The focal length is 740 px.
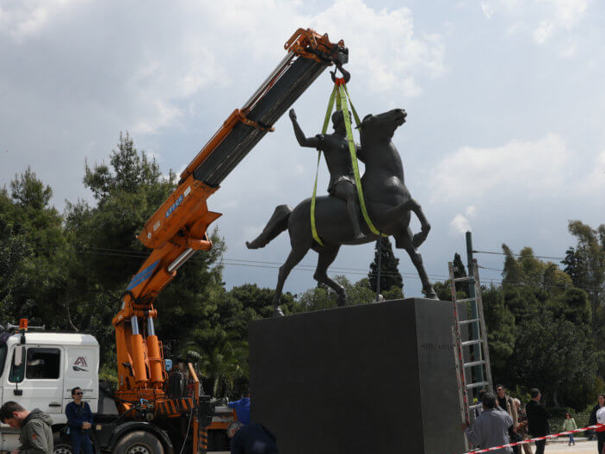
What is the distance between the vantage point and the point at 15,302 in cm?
2862

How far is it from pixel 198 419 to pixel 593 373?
114 ft

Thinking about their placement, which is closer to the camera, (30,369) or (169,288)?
(30,369)

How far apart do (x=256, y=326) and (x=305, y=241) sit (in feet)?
5.19

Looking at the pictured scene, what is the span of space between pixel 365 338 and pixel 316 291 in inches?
1372

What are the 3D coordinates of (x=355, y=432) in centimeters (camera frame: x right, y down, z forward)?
(74, 286, 1022)

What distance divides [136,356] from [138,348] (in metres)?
0.18

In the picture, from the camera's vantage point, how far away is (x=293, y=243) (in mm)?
12074

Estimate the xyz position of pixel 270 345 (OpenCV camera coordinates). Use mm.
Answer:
(-502, 1880, 11715)

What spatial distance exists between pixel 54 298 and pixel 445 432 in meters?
22.9

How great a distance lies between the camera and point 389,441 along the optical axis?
982 cm

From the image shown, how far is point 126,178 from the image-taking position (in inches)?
1242

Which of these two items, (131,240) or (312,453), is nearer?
(312,453)

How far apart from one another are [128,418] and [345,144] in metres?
7.89

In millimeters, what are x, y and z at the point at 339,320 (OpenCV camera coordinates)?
(536, 1344, 10693)

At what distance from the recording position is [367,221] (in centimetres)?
1103

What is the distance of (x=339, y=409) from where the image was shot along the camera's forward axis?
1049 cm

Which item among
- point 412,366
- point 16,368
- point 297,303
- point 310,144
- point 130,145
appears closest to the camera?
point 412,366

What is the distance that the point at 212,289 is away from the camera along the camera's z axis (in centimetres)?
2775

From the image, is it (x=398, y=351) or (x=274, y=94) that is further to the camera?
(x=274, y=94)

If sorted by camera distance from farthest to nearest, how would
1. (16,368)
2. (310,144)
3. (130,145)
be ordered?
(130,145) → (16,368) → (310,144)

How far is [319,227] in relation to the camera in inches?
456

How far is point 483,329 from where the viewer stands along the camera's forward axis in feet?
32.8
